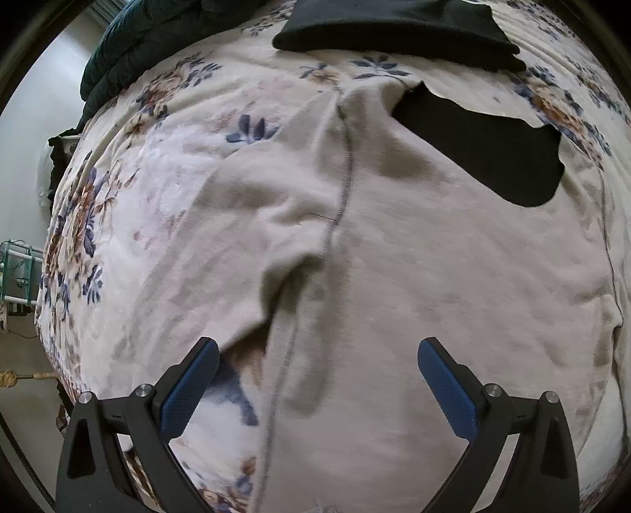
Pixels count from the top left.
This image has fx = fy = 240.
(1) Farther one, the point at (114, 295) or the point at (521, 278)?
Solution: the point at (114, 295)
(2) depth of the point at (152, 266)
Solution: about 20.1 cm
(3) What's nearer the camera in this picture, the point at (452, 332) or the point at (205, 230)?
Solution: the point at (452, 332)
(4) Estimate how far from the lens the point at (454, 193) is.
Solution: about 15.8 cm
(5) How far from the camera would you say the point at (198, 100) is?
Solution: about 24.1 cm
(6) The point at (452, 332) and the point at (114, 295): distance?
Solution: about 33.9 cm
